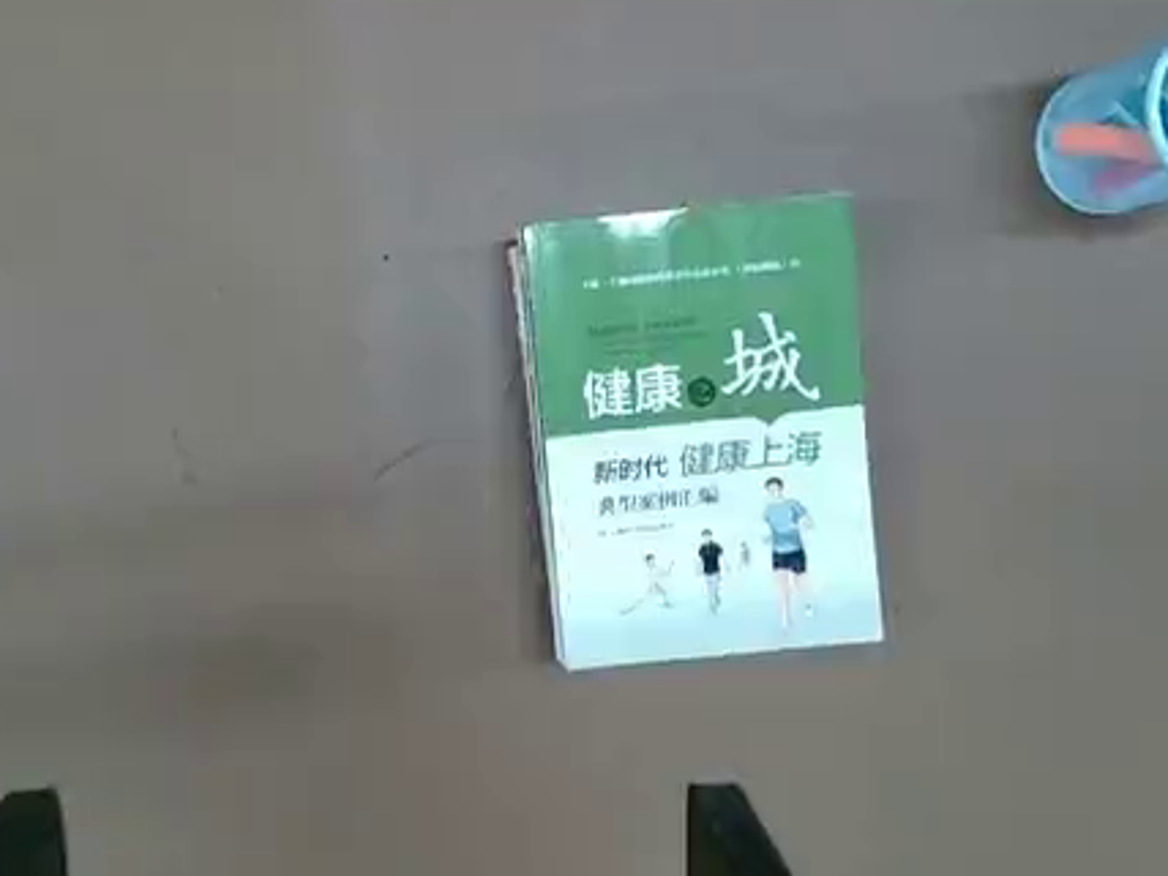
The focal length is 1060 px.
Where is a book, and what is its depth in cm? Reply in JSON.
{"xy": [686, 334], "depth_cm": 55.7}
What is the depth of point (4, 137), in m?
0.590
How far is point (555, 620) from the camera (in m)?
0.576
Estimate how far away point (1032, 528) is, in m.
0.608
